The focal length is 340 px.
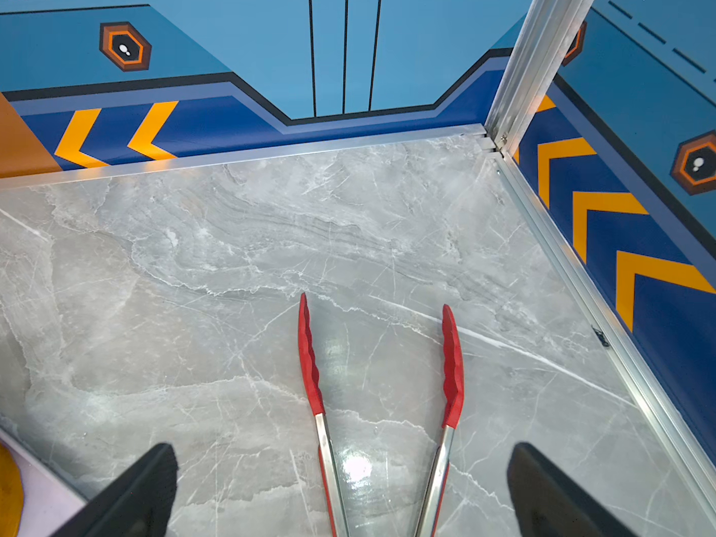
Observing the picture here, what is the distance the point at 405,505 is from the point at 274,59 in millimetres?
419

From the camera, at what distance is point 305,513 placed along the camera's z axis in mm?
234

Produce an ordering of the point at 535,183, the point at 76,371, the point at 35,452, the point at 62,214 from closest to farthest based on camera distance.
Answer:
the point at 35,452
the point at 76,371
the point at 62,214
the point at 535,183

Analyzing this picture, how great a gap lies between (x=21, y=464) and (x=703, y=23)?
0.581m

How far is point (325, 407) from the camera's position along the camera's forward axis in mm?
270

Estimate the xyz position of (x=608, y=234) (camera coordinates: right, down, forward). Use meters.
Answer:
(0.269, -0.034, 0.381)

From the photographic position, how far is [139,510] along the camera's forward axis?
0.077m

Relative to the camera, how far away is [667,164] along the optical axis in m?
0.312

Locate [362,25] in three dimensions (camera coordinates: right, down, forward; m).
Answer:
(0.004, -0.250, 0.375)

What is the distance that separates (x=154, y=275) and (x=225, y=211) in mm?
96

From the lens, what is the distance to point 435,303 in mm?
325

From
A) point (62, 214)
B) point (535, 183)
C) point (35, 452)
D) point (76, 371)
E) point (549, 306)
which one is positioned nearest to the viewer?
point (35, 452)

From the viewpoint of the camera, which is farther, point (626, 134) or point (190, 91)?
point (190, 91)

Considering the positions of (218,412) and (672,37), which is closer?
(218,412)

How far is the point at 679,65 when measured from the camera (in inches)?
11.33

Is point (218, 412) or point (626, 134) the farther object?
point (626, 134)

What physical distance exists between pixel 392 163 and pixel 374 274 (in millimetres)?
157

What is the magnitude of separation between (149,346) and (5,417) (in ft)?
0.352

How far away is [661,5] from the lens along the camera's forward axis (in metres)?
0.289

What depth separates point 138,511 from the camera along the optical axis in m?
0.076

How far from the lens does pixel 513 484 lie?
97 millimetres

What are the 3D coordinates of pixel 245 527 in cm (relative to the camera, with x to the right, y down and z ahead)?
(-7.6, 16.2, 22.7)

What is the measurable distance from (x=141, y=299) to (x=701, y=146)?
48.9 cm
